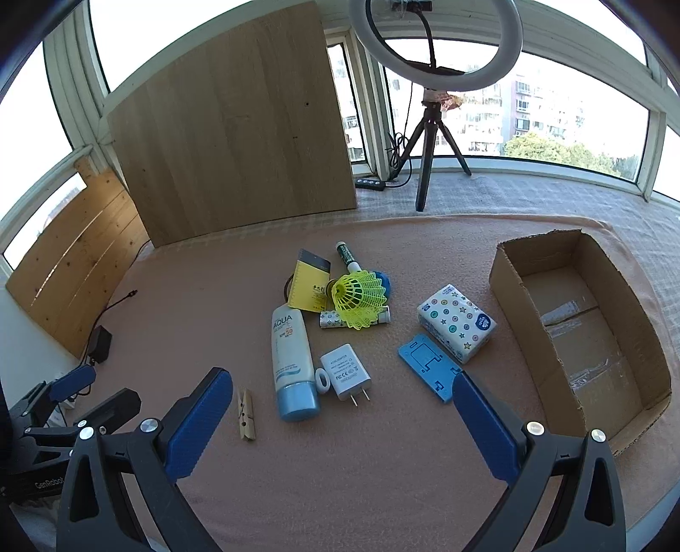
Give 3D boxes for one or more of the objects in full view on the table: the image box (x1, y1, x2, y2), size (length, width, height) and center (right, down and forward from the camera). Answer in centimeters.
white power adapter: [320, 344, 371, 406]; [5.6, 3.5, 2.3]; [0.8, 10.0, 24.7] cm
white ring: [314, 368, 331, 394]; [2.2, 1.4, 2.6]; [-1.7, 10.8, 24.5] cm

